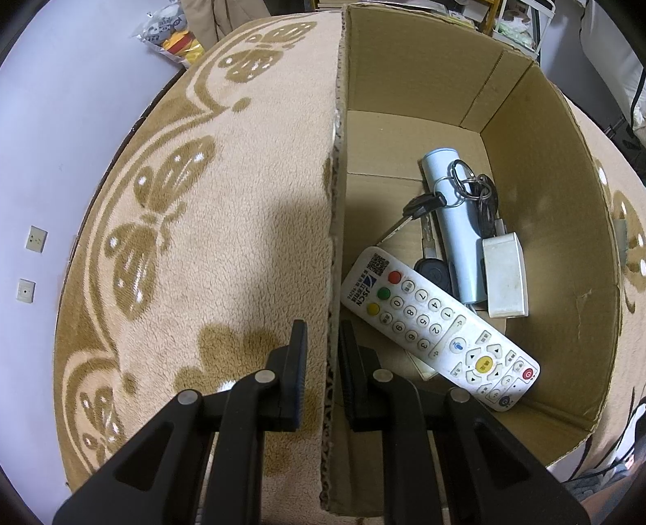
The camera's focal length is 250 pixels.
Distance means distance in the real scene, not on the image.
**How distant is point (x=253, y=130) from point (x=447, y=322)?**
~225 mm

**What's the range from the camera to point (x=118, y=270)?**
~200 mm

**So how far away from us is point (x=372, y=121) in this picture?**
~189 mm

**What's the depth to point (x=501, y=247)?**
~122 mm

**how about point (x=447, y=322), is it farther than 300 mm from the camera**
No

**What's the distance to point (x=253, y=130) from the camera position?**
~210 mm

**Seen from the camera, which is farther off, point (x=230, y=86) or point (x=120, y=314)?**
Point (x=230, y=86)

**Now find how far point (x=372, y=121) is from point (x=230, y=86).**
~189 mm

